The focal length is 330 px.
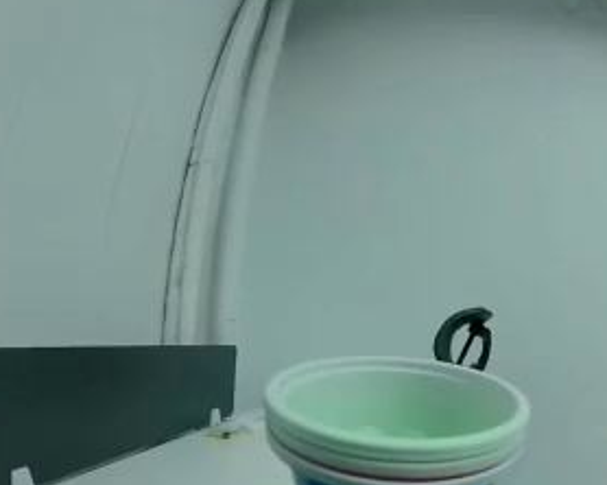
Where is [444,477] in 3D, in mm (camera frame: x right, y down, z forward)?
(25, 43, 47)

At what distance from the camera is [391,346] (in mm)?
1131

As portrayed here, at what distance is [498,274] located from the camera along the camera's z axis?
110.9 centimetres

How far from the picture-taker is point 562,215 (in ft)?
3.631

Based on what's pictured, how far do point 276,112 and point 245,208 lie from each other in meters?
0.524

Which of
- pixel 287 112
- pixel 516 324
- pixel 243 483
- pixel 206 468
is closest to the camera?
pixel 243 483

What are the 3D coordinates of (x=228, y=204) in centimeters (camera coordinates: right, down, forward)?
(-27.2, -14.2, 127.8)

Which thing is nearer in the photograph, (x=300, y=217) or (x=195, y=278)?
(x=195, y=278)

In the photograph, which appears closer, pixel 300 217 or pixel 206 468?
pixel 206 468

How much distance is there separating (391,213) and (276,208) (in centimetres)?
45.5

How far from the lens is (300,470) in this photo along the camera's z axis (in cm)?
6.0

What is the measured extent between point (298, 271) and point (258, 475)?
0.801m

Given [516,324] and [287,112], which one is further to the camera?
[287,112]

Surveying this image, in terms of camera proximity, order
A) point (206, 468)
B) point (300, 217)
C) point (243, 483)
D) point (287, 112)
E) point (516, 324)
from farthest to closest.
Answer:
point (287, 112) > point (300, 217) > point (516, 324) > point (206, 468) > point (243, 483)

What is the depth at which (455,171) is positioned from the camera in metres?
1.273

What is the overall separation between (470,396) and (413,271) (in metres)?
1.171

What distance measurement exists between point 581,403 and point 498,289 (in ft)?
1.895

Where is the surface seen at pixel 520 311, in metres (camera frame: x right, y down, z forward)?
(0.802, 0.216, 1.045)

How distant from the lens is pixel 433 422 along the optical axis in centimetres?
8.4

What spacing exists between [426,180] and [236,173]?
71.9cm

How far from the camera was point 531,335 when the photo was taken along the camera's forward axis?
100.6 centimetres

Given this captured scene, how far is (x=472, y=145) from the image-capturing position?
1290mm

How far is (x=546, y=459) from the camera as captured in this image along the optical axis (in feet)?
2.731
